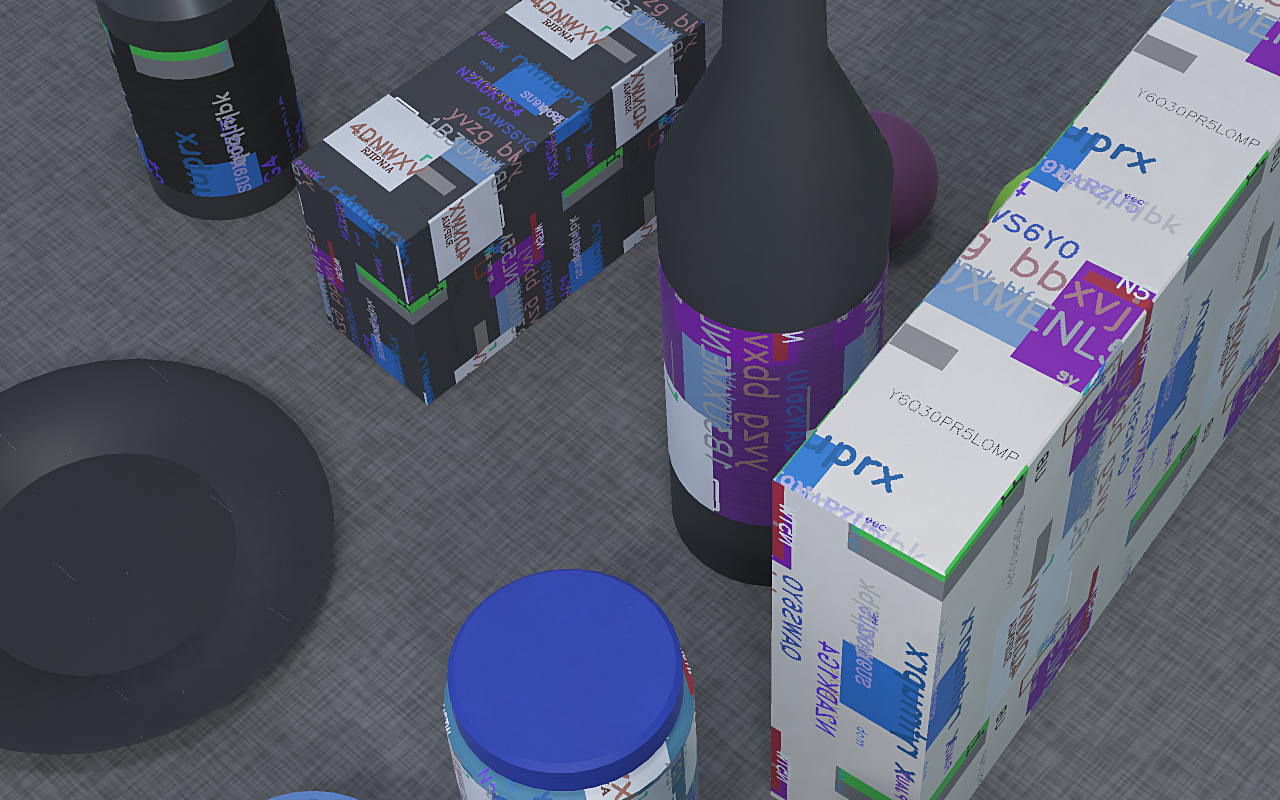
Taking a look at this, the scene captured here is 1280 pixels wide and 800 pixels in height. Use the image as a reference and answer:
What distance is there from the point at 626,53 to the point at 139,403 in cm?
23.4

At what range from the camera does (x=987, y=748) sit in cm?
80.6

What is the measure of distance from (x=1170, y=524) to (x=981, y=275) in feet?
0.70

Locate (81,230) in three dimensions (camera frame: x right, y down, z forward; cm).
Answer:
(-23.5, -7.1, 99.7)

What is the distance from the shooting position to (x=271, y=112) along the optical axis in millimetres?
967

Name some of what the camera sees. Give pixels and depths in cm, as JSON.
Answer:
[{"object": "box", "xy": [496, 181], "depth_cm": 87.9}]

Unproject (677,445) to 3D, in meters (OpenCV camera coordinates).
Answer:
(0.013, 0.016, 0.842)

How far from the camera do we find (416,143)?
0.89m

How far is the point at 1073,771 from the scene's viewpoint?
826 millimetres

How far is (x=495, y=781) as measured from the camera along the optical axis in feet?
2.28

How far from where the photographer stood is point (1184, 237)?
71.9 centimetres

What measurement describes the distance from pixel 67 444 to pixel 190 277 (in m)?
0.10

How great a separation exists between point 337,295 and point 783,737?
271 mm

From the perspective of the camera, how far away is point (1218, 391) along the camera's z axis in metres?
0.85

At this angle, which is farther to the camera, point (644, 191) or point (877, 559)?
point (644, 191)

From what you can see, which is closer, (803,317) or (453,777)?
(803,317)

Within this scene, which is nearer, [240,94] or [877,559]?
[877,559]

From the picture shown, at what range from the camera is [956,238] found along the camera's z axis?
0.97m
